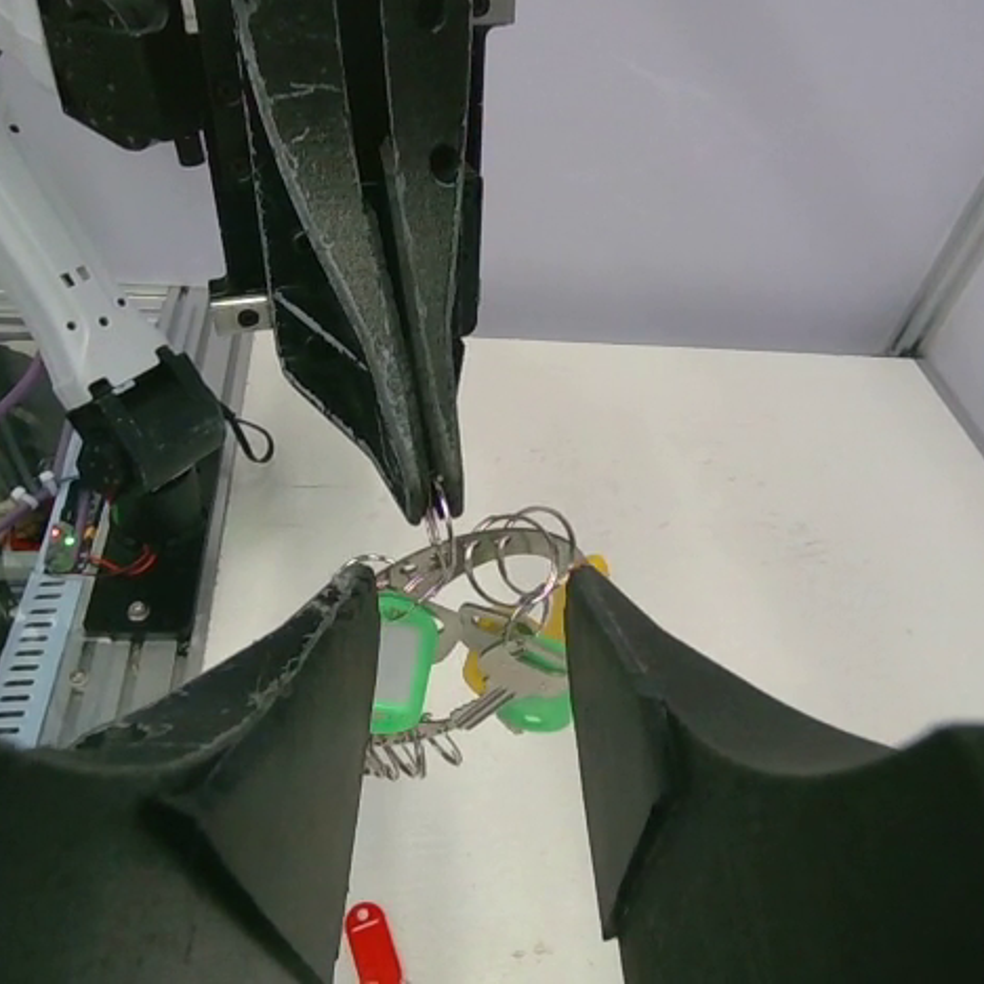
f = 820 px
Suppose a depth sensor read the green tag seen at (408, 631) as exactly as far away as the red-tag key seen at (366, 926), and the reading for the red-tag key seen at (366, 926) was accurate. Was the reading for the green tag seen at (408, 631) too high or too low?
A) too high
B) too low
A) too high
With a depth crop keeping only points farther than some threshold, which of the red-tag key seen at (366, 926) or the green tag seen at (408, 631) could be kept while the other is removed?
A) the red-tag key
B) the green tag
A) the red-tag key
